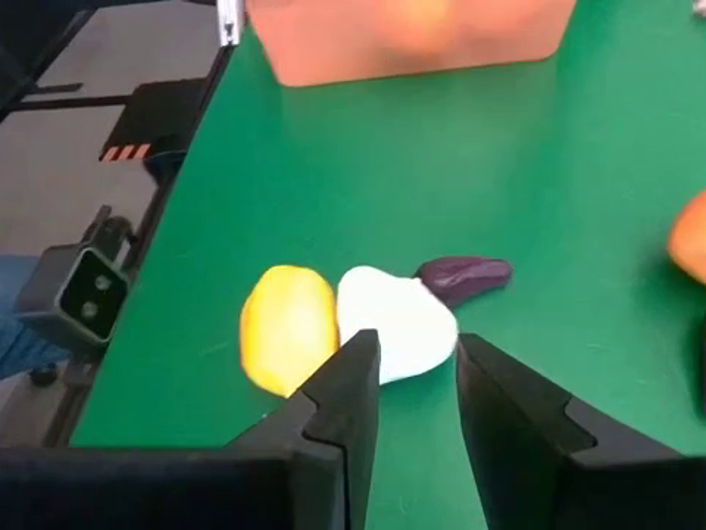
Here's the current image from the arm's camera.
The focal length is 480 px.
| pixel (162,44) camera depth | 230.5 cm |
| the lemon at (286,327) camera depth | 21.6 cm |
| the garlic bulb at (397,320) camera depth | 21.2 cm |
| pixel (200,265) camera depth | 30.5 cm |
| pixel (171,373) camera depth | 26.3 cm |
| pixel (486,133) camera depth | 33.9 cm |
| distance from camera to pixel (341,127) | 36.6 cm |
